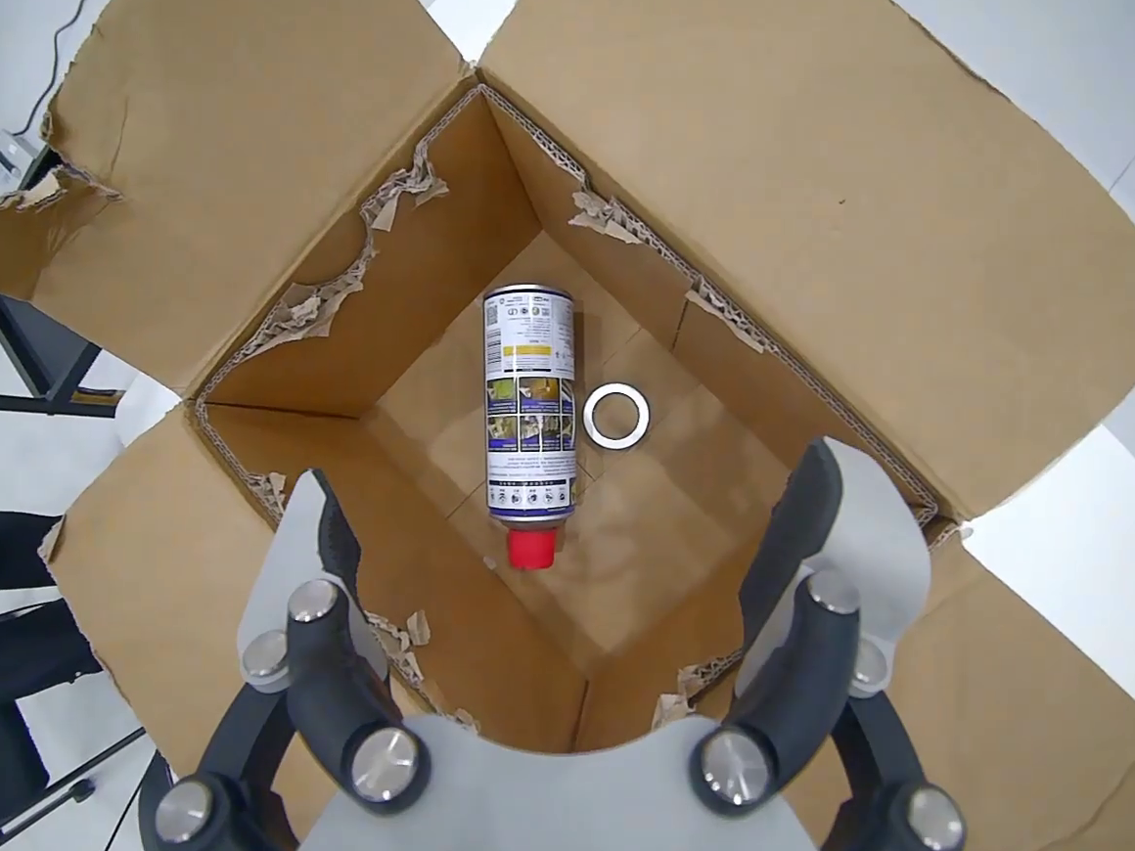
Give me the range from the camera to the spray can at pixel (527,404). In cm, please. Depth: 31.7 cm.
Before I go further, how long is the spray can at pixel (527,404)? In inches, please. It measures roughly 7.8 in.
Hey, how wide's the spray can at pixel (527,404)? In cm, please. Something like 6.3 cm.
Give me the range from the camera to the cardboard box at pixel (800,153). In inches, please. 7.4 in, roughly.
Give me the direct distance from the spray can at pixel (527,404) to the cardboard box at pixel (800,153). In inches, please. I'd say 8.2 in.
